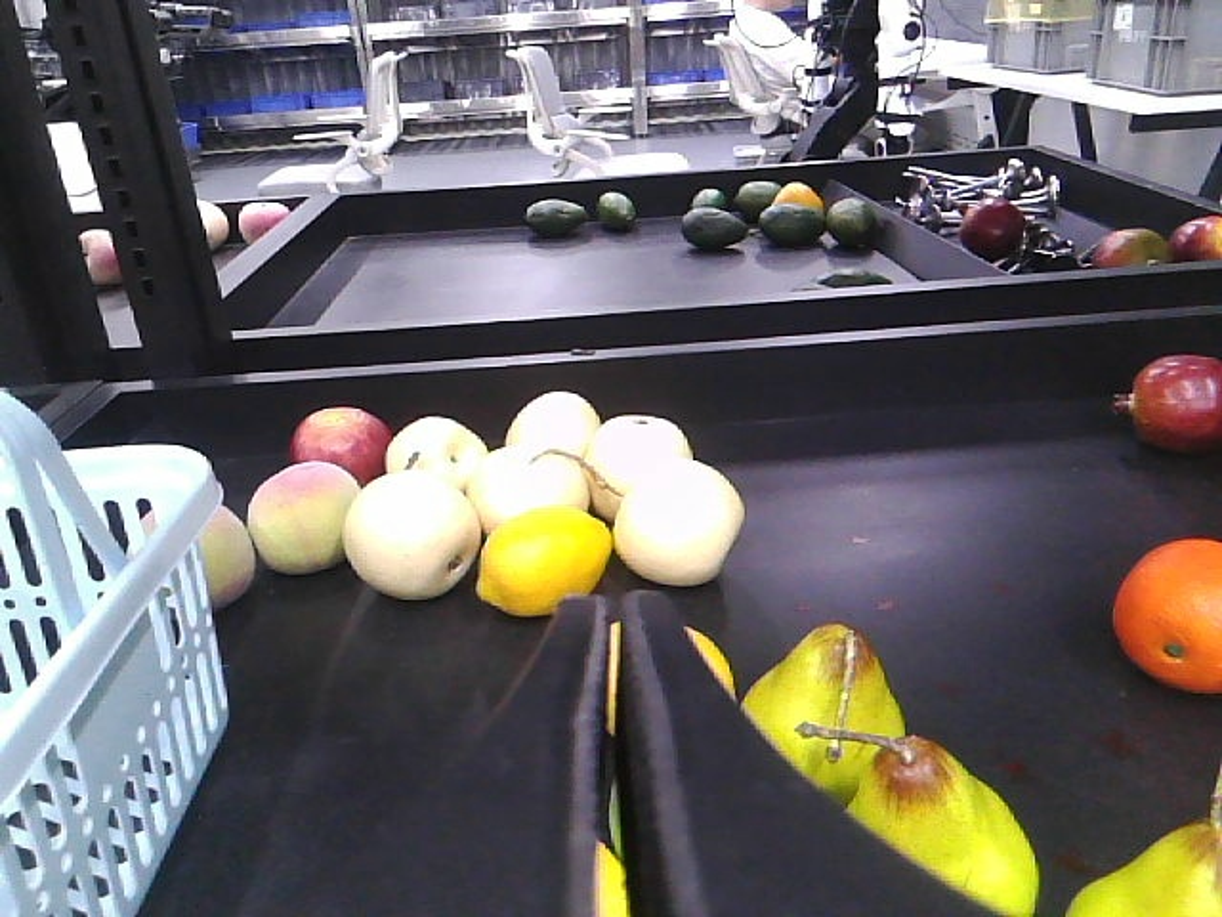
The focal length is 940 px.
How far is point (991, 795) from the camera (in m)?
0.37
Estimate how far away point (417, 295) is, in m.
1.26
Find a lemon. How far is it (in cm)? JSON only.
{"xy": [545, 554], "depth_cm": 57.5}
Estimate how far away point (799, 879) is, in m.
0.06
